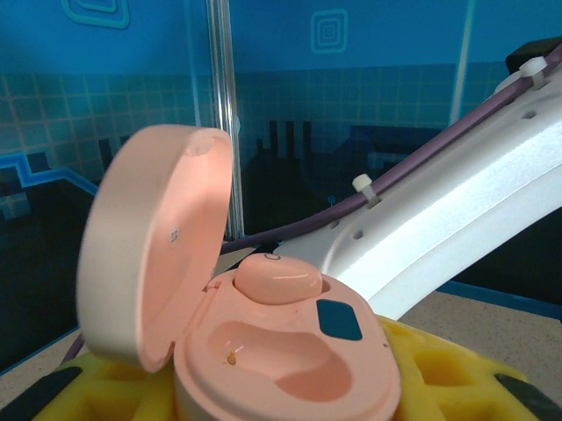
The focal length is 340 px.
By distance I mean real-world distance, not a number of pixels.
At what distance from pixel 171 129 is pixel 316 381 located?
0.191 feet

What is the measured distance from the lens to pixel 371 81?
65.0 cm

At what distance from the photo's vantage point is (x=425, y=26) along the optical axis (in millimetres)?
579

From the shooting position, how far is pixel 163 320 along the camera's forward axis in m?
0.068

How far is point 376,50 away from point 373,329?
0.658 metres

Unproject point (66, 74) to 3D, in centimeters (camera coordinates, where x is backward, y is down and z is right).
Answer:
(-52.2, -21.0, -33.1)

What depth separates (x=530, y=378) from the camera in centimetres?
44.6

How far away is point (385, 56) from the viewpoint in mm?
624

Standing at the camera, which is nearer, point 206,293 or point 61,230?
point 206,293

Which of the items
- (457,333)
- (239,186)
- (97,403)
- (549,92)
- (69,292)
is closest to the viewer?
(97,403)

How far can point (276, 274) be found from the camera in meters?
0.091

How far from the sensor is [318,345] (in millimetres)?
71

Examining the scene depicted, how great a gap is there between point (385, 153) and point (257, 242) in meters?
0.540

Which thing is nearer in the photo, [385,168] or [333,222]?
[333,222]

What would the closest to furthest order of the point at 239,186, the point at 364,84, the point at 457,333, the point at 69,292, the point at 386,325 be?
1. the point at 386,325
2. the point at 457,333
3. the point at 69,292
4. the point at 364,84
5. the point at 239,186

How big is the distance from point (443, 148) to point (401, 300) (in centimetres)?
7.9

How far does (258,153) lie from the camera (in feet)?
2.718

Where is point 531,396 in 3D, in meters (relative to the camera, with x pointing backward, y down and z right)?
(-0.061, 0.034, 0.045)

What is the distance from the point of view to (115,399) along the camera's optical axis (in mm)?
61

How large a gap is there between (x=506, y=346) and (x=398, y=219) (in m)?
0.490

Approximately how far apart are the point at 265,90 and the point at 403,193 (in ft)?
2.186

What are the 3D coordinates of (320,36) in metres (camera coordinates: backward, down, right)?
(-0.670, -0.343, 0.079)

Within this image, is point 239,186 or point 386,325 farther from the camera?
point 239,186
